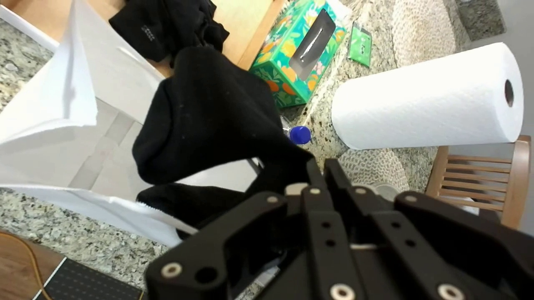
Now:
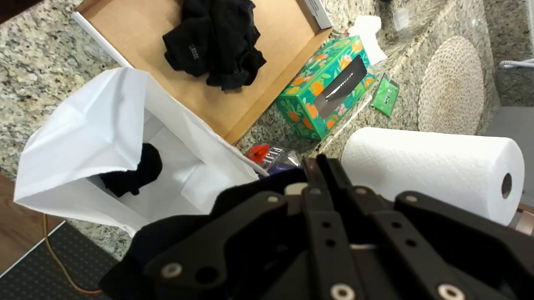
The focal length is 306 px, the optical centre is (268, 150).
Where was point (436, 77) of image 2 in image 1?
[404, 20]
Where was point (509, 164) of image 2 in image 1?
[506, 69]
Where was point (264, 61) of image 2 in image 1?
[227, 32]
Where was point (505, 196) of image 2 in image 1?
[510, 104]
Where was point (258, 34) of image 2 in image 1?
[214, 6]
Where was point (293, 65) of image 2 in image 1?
[258, 34]
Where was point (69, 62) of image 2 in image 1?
[8, 67]
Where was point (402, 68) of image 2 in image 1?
[370, 15]
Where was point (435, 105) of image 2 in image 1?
[410, 48]
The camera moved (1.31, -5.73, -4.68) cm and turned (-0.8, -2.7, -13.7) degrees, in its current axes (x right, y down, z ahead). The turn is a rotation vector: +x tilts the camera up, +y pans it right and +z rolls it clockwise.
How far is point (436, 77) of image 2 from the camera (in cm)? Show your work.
In image 1: (404, 20)
Lens distortion: small
Without the rotation = (404, 20) rotated by (0.8, 2.7, 13.7) degrees = (451, 51)
Disparity in y = 51 - 77 = -26 px
Pixels from centre = 51 - 150 = -99 px
Depth = (focal length * move down - pixels from centre * move ahead) / disparity = (306 * (-5.73) - (-99) * (-4.68)) / (-26) = (-1753.38 - 463.32) / (-26) = -2216.7 / (-26) = 85.3 cm
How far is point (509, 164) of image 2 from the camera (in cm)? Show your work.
In image 1: (506, 69)
Lens distortion: small
Without the rotation = (506, 69) rotated by (0.8, 2.7, 13.7) degrees = (544, 124)
Disparity in y = 124 - 164 = -40 px
Pixels from centre = 124 - 150 = -26 px
Depth = (focal length * move down - pixels from centre * move ahead) / disparity = (306 * (-5.73) - (-26) * (-4.68)) / (-40) = (-1753.38 - 121.68) / (-40) = -1875.06 / (-40) = 46.9 cm
